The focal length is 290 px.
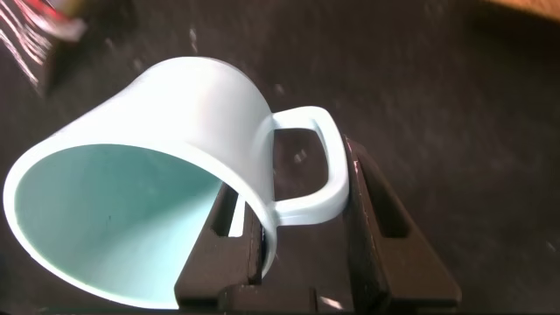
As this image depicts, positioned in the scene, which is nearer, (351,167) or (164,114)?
(164,114)

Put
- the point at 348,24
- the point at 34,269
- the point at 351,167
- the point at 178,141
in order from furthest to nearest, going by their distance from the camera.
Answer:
the point at 34,269, the point at 348,24, the point at 351,167, the point at 178,141

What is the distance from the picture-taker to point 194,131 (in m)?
0.074

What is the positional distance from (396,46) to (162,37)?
173 mm

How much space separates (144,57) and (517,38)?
0.263 m

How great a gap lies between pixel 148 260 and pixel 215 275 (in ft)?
0.223

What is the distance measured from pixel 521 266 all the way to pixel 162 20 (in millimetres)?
341

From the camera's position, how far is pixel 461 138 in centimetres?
20.4

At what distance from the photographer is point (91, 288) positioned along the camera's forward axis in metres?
0.102

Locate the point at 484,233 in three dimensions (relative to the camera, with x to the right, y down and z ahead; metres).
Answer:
(0.164, 0.058, 0.223)

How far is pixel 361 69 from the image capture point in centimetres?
20.1

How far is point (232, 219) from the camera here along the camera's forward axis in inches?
3.33

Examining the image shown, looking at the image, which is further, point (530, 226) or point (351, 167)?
point (530, 226)

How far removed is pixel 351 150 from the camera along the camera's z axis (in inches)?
4.16

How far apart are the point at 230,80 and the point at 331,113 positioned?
0.374ft

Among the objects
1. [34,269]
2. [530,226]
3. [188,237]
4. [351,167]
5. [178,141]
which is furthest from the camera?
[34,269]

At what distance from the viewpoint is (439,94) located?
7.78 inches

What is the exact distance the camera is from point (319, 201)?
8.6cm

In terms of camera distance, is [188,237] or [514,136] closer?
[188,237]

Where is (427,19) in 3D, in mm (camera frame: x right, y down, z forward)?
(98, -92, 185)

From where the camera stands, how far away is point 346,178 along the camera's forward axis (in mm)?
93

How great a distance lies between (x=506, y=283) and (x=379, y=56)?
21.4 centimetres

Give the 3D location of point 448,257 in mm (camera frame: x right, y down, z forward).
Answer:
(142, 81, 235)
